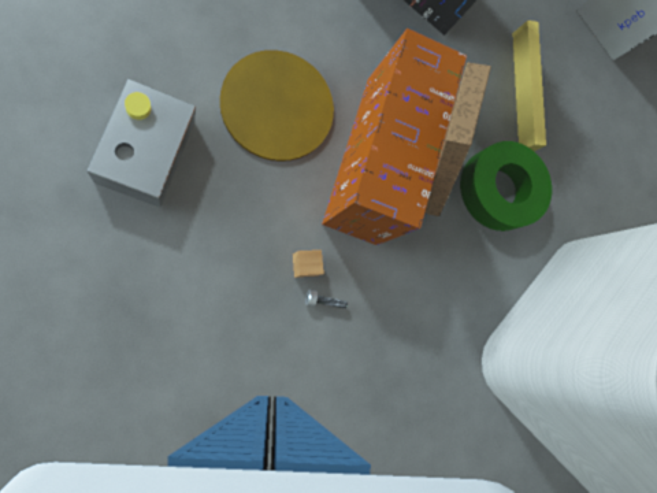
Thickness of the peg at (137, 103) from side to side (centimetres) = 1.6
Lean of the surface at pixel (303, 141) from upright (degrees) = 90
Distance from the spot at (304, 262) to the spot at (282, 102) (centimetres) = 12.2
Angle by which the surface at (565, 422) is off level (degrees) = 90
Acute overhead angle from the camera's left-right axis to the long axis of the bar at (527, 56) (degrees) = 89
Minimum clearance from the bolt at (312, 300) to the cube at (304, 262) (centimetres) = 0.9
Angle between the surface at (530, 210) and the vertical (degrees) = 89
